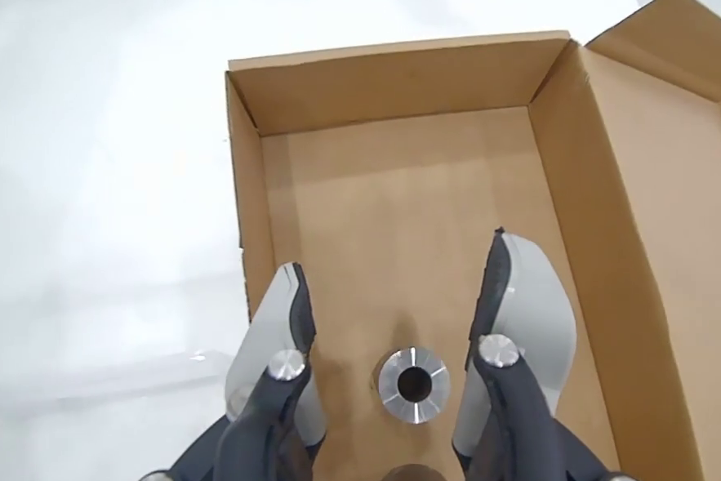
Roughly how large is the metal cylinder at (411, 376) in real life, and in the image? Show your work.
Actual size: about 4.3 cm
Edge pixels: (402, 348), (426, 421)
Size in the image = sqrt((426 - 402)^2 + (421 - 348)^2) = 77 px
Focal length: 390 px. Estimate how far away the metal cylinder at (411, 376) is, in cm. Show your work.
Depth = focal length * actual size / size in the image = 390 * 4.3 / 77 = 21.8 cm
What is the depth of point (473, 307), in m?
0.26
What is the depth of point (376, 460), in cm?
23.6
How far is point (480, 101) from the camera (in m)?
0.28
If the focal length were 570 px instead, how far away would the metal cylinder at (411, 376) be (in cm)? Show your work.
Depth = focal length * actual size / size in the image = 570 * 4.3 / 77 = 31.8 cm
